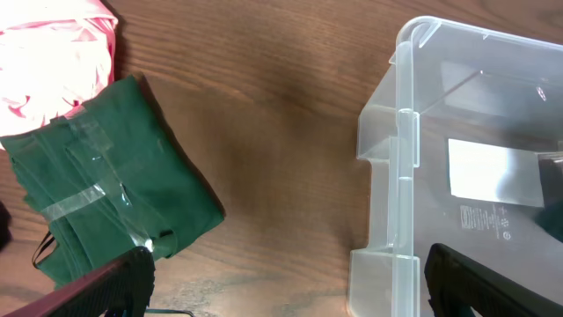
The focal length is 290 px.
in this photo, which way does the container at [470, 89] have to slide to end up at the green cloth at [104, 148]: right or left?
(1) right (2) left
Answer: (2) left
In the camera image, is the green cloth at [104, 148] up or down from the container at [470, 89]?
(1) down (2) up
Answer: (1) down
